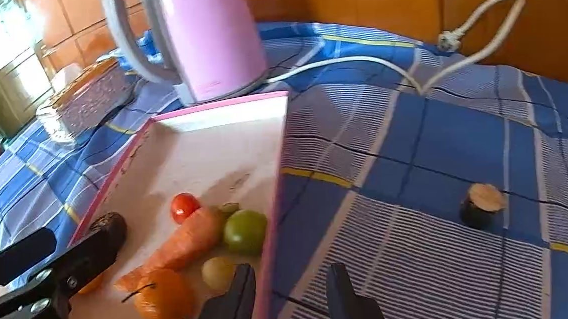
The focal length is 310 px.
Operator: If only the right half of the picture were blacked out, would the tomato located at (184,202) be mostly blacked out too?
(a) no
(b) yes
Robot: (a) no
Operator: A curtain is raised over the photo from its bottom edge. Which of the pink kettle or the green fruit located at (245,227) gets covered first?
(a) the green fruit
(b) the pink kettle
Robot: (a) the green fruit
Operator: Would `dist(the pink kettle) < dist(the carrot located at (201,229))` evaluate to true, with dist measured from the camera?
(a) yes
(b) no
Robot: (b) no
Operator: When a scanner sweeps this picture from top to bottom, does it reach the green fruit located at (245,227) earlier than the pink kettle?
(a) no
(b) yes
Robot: (a) no
